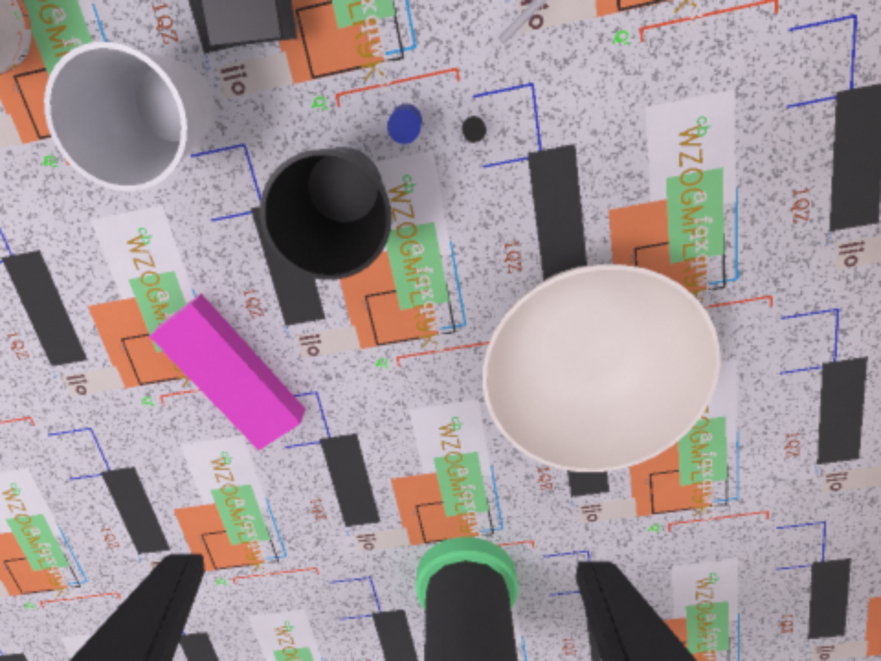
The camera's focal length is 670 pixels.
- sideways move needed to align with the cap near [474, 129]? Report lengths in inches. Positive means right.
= 2
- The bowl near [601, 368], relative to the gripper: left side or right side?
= right
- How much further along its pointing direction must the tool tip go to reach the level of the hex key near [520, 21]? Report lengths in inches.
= 14
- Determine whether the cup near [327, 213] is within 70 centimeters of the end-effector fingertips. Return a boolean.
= True
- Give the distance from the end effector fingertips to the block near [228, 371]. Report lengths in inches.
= 16
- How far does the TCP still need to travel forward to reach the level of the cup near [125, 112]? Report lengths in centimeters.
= 35
